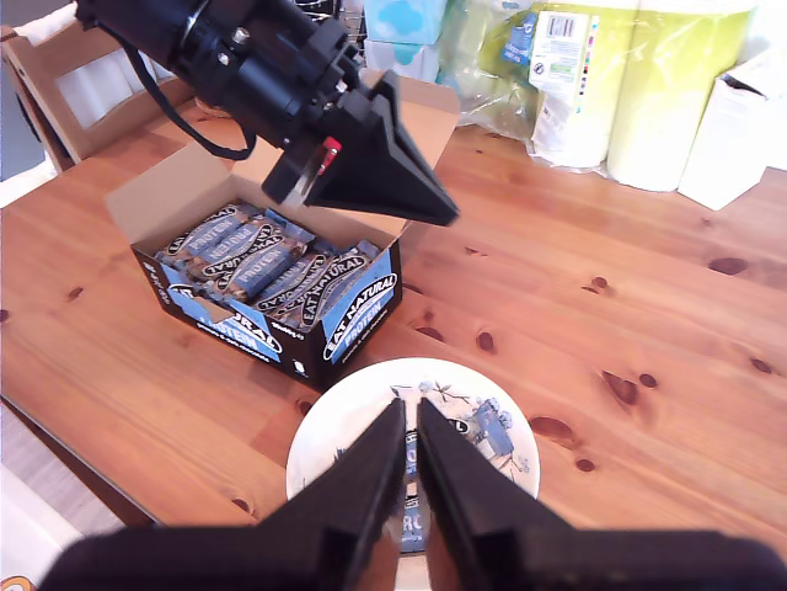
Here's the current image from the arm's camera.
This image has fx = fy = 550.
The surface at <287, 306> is 61 mm above the table.
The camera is 433 mm above the table.
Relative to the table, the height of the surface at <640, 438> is 0 mm.
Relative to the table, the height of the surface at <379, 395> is 20 mm.
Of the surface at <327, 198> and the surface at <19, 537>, the surface at <327, 198> is higher.
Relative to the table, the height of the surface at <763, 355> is 0 mm.
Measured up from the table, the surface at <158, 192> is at 110 mm.
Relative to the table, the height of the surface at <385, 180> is 272 mm.
